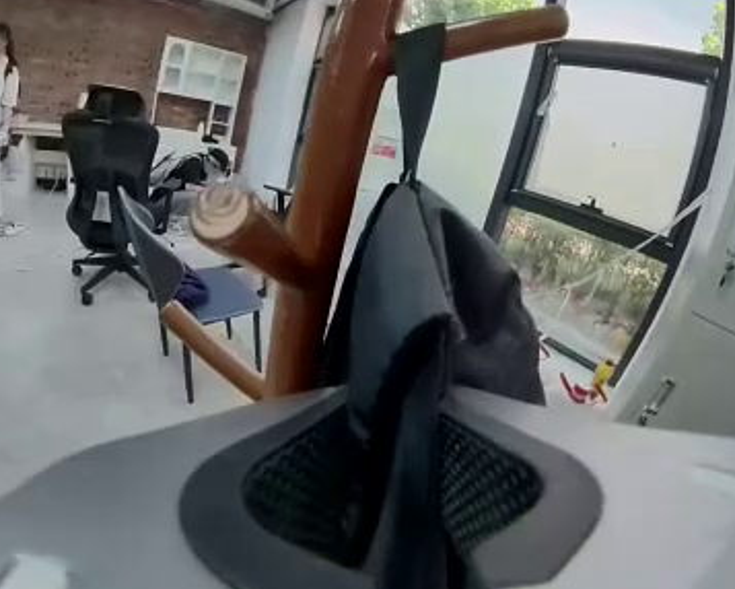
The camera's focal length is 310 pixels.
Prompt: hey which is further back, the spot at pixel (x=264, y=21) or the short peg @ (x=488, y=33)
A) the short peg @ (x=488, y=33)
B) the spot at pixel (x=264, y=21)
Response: B) the spot at pixel (x=264, y=21)

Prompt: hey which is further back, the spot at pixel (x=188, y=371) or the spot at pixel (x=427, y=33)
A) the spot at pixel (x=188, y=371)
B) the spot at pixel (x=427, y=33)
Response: A) the spot at pixel (x=188, y=371)

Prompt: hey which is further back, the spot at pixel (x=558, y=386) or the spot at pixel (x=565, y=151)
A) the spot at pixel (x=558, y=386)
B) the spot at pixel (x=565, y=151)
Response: B) the spot at pixel (x=565, y=151)

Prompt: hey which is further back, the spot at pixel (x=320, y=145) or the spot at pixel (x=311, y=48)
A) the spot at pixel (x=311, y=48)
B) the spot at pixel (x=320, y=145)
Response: A) the spot at pixel (x=311, y=48)

